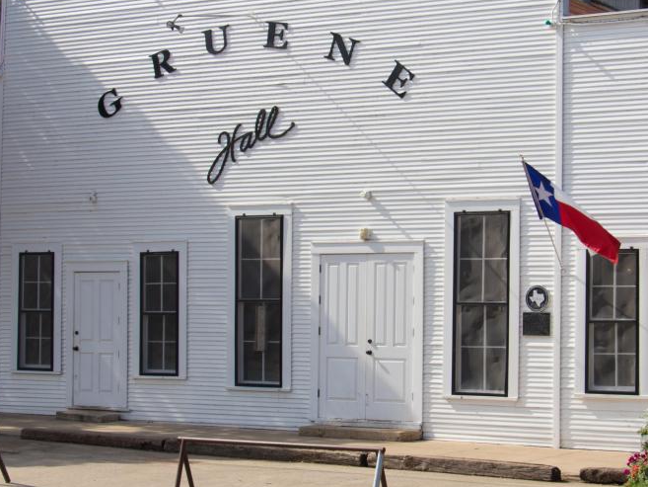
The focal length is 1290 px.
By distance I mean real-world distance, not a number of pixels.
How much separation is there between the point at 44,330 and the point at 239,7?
19.6ft

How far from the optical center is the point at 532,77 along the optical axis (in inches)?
649

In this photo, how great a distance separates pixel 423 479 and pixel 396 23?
20.8 feet

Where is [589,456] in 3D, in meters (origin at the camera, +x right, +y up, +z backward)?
(3.18, -2.55, -15.49)

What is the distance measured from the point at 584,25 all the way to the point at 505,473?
5.70 meters

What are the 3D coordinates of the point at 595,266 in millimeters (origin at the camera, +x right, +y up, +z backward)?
(3376, -283, -16003)

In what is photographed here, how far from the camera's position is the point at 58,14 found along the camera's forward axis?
2036 centimetres

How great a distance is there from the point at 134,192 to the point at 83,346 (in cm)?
252

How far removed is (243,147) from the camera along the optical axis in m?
18.6

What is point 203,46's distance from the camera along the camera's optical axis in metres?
19.0

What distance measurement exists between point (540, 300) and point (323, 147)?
12.6 feet

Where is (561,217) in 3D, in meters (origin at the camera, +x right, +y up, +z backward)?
(2.66, 0.29, -14.40)

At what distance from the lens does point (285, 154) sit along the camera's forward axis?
60.0 ft

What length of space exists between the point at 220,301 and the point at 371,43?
4.33m

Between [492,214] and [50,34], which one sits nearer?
[492,214]

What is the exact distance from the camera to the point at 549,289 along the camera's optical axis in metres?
16.3

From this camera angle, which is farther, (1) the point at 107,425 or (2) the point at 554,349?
(1) the point at 107,425

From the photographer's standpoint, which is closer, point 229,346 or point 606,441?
point 606,441

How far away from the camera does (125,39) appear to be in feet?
64.5

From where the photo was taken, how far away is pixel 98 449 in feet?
57.4

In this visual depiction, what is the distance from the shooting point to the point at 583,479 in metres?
14.3
